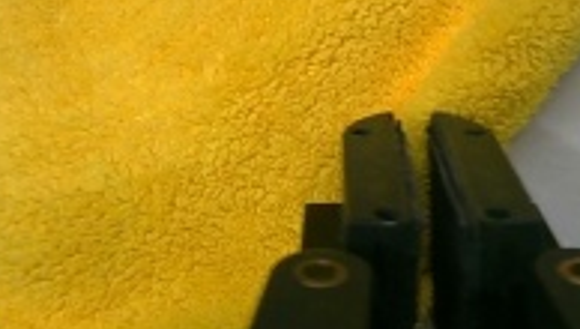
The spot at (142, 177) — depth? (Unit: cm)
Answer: about 10.7 centimeters
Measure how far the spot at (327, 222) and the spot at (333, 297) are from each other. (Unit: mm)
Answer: about 22 millimeters
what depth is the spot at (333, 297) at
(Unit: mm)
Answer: about 66 millimeters
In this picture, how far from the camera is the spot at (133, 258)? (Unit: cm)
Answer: about 10.5 centimeters
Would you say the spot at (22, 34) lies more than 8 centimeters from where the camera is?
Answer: yep
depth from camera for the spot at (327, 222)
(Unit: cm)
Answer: about 8.7 centimeters
